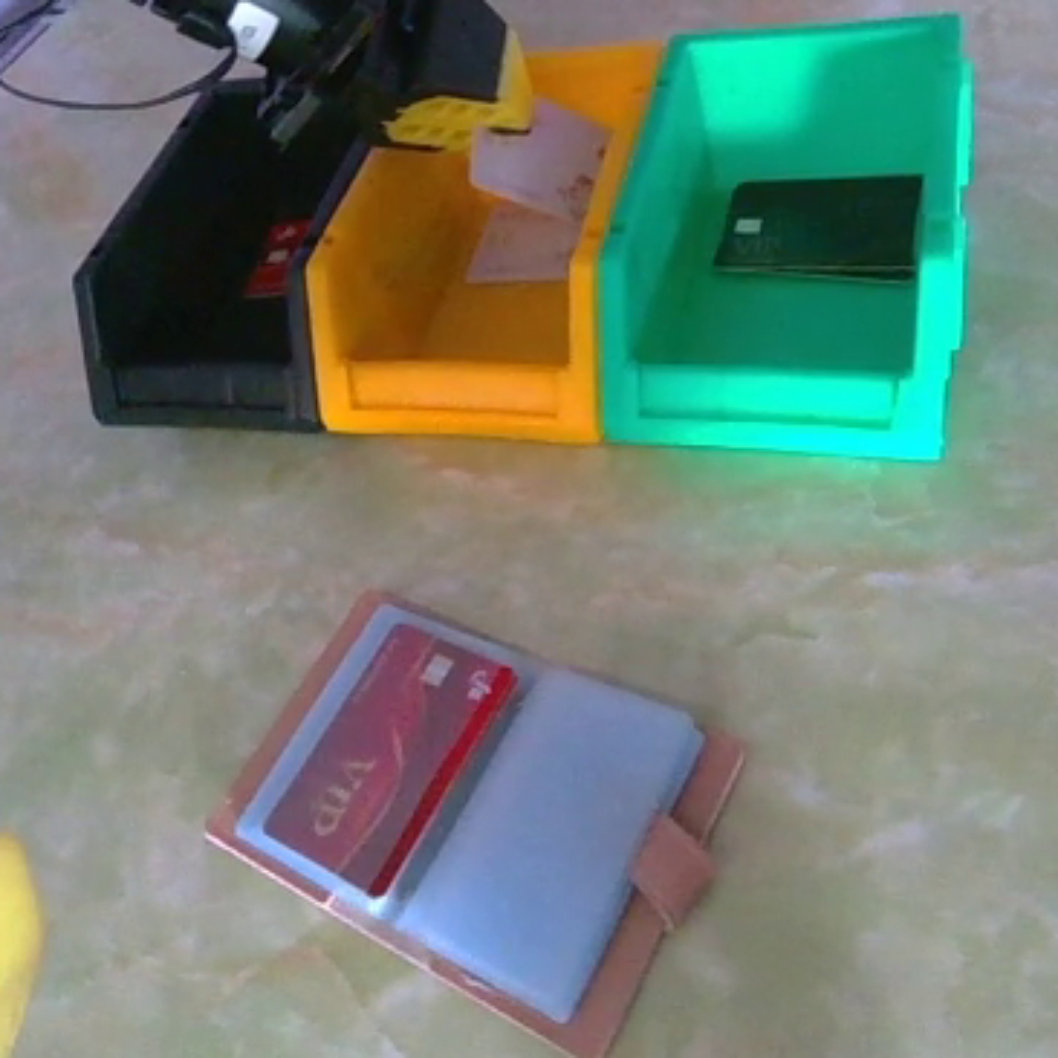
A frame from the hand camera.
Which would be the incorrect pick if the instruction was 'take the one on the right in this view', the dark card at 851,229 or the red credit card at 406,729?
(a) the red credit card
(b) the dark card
a
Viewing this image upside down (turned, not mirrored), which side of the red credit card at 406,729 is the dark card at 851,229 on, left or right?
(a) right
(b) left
b
